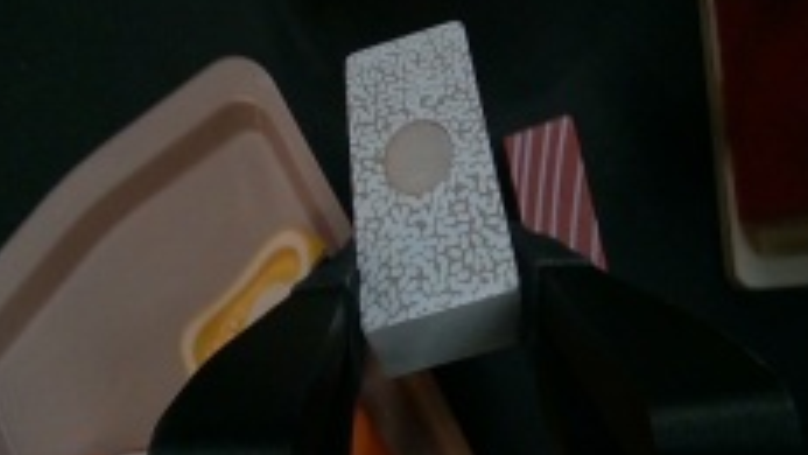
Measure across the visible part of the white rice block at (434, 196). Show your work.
Actual size ≈ 3.4 cm
Opposite edges: (355, 214), (499, 183)
Size in pixels = √((499 - 355)² + (214 - 183)²) = 147 px
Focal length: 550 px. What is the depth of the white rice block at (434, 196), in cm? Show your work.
Distance from the camera = focal length × actual size / size in pixels = 550 × 3.4 / 147 = 12.7 cm
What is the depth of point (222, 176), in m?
0.206
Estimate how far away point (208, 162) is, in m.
0.207
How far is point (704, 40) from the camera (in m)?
0.202
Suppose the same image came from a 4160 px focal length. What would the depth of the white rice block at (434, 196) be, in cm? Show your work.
Distance from the camera = focal length × actual size / size in pixels = 4160 × 3.4 / 147 = 96.2 cm
